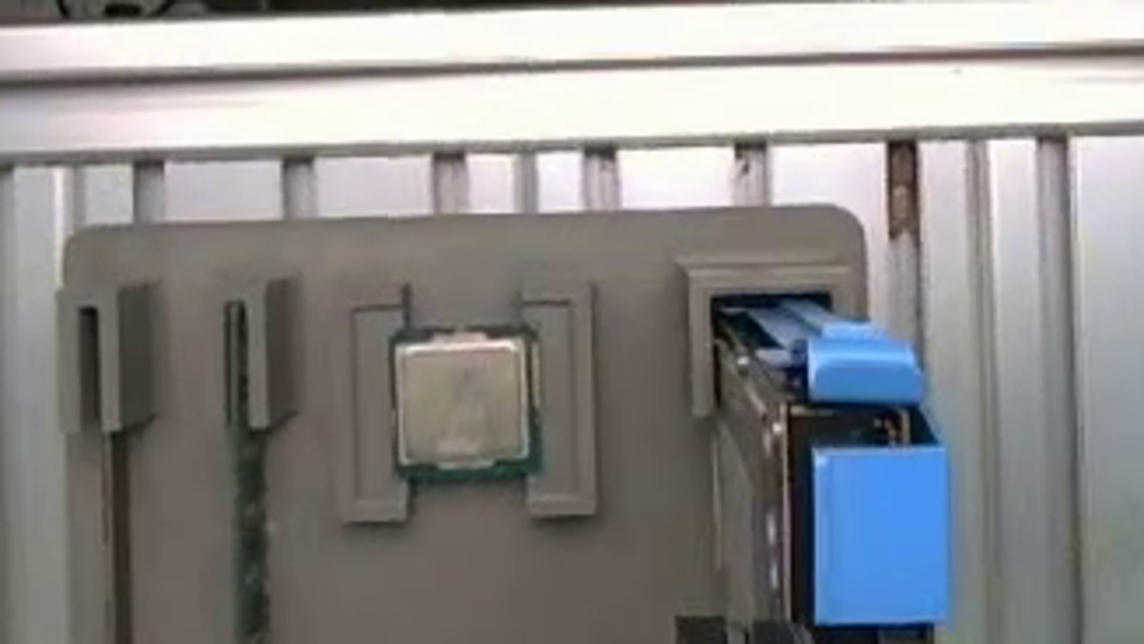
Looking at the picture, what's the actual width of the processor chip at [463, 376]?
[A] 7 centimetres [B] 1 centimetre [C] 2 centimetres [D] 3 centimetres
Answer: D
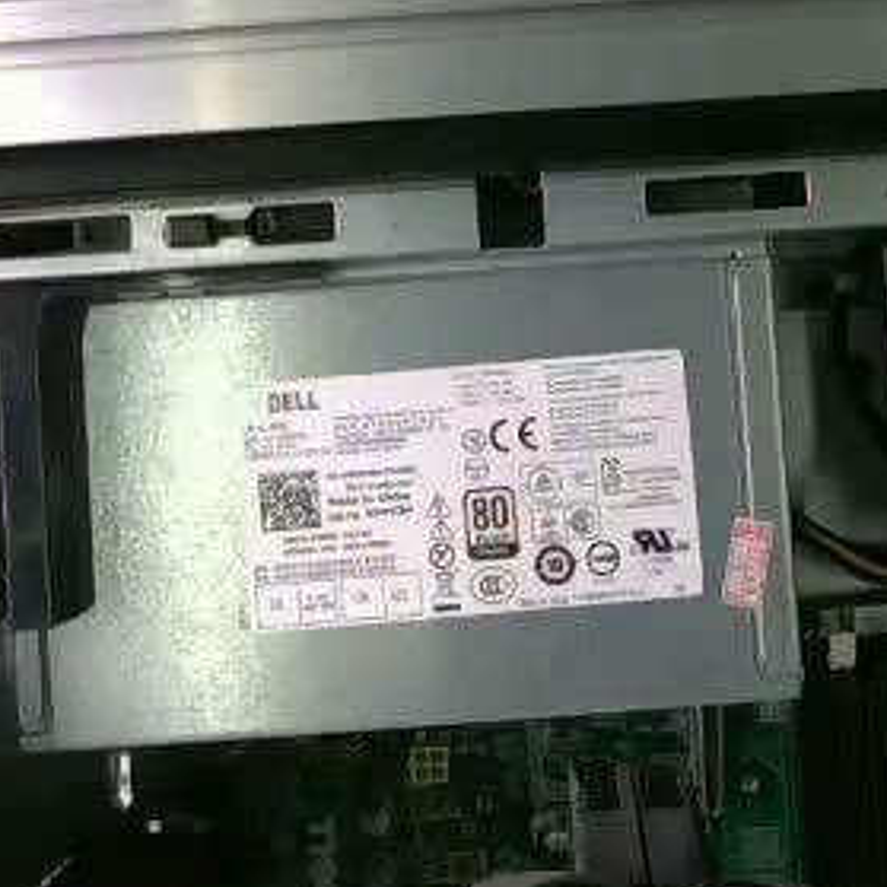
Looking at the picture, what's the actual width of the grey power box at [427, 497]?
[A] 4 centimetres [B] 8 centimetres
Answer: B
